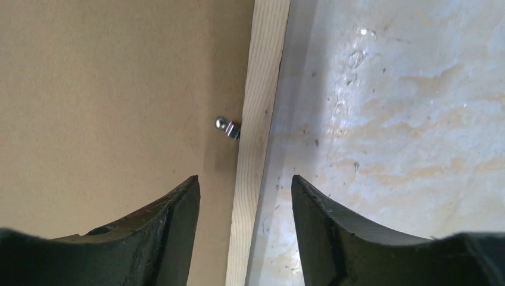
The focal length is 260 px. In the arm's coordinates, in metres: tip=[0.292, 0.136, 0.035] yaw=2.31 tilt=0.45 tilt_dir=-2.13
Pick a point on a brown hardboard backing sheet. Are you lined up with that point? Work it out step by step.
Brown hardboard backing sheet: pixel (123, 70)
Going straight down, the gripper lands at: (248, 169)
Offset right in the picture ≈ -0.068 m
Offset up in the picture ≈ 0.059 m
Picture right, in the arm's axes = (cos(yaw), sin(yaw)) = (cos(2.31), sin(2.31)) = (-0.674, 0.739)
Picture up, in the arm's axes = (-sin(yaw), cos(yaw)) = (-0.739, -0.674)
Move = offset right × picture right + offset up × picture up = -0.068 × (-0.674, 0.739) + 0.059 × (-0.739, -0.674) = (0.002, -0.090) m
Goal = tip + move = (0.292, 0.136) + (0.002, -0.090) = (0.294, 0.046) m
Length of the move = √(0.002² + (-0.090)²) = 0.090 m
Lined up (within 0.02 m)? 0.090 ≥ 0.02, so no
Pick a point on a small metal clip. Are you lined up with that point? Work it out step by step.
Small metal clip: pixel (225, 125)
Going straight down, the gripper lands at: (248, 169)
Offset right in the picture ≈ -0.013 m
Offset up in the picture ≈ 0.028 m
Picture right, in the arm's axes = (cos(yaw), sin(yaw)) = (cos(2.31), sin(2.31)) = (-0.674, 0.739)
Picture up, in the arm's axes = (-sin(yaw), cos(yaw)) = (-0.739, -0.674)
Move = offset right × picture right + offset up × picture up = -0.013 × (-0.674, 0.739) + 0.028 × (-0.739, -0.674) = (-0.012, -0.028) m
Goal = tip + move = (0.292, 0.136) + (-0.012, -0.028) = (0.280, 0.108) m
Length of the move = √((-0.012)² + (-0.028)²) = 0.030 m
Lined up (within 0.02 m)? 0.030 ≥ 0.02, so no
